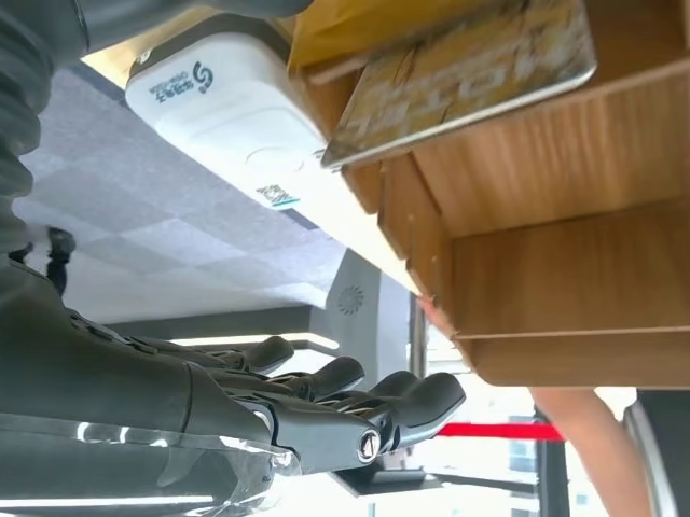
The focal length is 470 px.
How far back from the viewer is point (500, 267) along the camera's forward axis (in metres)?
0.203

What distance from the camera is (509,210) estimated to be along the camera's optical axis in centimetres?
20.0

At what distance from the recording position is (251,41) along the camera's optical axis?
7.06 inches

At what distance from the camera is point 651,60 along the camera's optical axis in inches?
4.12

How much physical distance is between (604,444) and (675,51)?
796 millimetres

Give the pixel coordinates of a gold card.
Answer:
(467, 77)

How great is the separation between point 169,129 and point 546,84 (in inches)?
7.52

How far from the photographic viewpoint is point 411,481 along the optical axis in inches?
50.70

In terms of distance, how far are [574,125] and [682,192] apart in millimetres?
50

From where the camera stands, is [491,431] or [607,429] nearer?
[607,429]

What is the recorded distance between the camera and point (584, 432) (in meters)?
0.742

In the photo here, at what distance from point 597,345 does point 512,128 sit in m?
0.095

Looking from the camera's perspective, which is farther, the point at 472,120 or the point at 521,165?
the point at 521,165

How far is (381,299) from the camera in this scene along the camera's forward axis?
1.423m

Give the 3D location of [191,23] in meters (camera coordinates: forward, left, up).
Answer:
(0.190, 0.063, 0.096)

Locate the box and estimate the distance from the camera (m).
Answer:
(575, 268), 0.185 m

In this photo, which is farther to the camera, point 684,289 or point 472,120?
point 684,289

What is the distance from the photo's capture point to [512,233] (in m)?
0.205

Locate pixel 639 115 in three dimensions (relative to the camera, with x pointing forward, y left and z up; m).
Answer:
(0.156, -0.099, 0.048)

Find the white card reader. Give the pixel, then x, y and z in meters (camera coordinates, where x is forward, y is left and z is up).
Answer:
(229, 108), at (0.204, 0.051, 0.066)
